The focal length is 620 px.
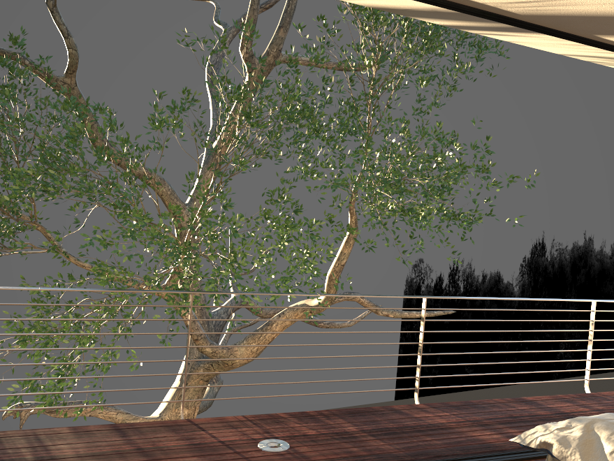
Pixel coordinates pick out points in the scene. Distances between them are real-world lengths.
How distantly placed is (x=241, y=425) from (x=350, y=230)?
4515 millimetres

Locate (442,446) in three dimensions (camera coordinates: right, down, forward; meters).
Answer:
(0.80, 1.28, 3.62)

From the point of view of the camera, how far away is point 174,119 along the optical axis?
748cm

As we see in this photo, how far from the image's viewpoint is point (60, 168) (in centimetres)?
731

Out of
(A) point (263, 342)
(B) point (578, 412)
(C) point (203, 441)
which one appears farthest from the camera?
(A) point (263, 342)

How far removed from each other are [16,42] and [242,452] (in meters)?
6.36

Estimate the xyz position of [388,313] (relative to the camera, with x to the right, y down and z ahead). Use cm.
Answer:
(157, 159, 1182)

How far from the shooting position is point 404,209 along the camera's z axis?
699 cm

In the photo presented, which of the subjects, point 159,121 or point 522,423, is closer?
point 522,423

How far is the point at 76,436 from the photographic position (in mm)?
3496

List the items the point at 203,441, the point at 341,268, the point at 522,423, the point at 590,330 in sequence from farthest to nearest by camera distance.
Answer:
the point at 341,268
the point at 590,330
the point at 522,423
the point at 203,441

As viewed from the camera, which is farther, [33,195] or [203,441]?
[33,195]

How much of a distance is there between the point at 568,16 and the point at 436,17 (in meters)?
0.92

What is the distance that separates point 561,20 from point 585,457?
7.08ft

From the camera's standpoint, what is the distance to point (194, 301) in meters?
6.67

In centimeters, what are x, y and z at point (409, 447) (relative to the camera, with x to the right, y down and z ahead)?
(60, 126, 358)

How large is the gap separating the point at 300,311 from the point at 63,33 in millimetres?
5744

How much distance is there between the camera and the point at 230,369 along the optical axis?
37.1 feet

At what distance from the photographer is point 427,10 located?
352 cm

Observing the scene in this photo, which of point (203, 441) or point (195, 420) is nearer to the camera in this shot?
point (203, 441)

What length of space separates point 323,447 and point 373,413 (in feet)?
2.32

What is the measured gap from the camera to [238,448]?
344 cm

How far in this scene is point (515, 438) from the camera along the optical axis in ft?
8.54
